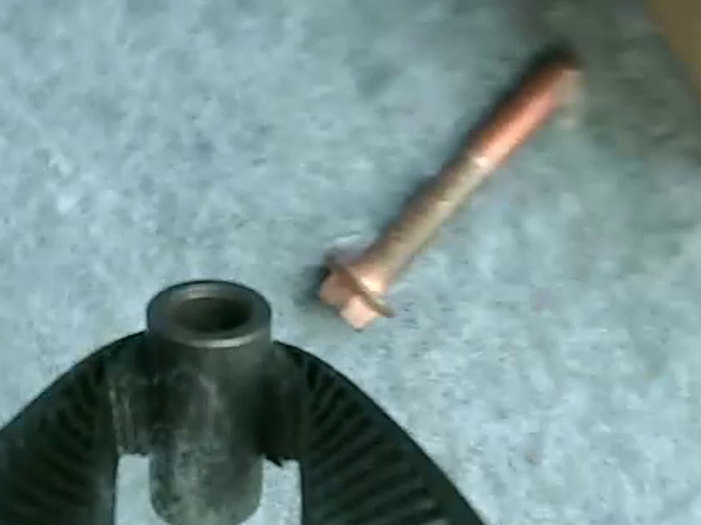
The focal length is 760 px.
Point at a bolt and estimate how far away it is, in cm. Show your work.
Position in the image: (358, 285)
Edges: (338, 310), (564, 55)
Apparent size = sqrt((564 - 338)**2 + (310 - 55)**2) = 341 px
Physical size ~ 7.5 cm
Distance = focal length * physical size / apparent size = 760 * 7.5 / 341 = 16.7 cm
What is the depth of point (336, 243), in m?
0.178
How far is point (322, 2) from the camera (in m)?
0.164
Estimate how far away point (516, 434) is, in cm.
19.3
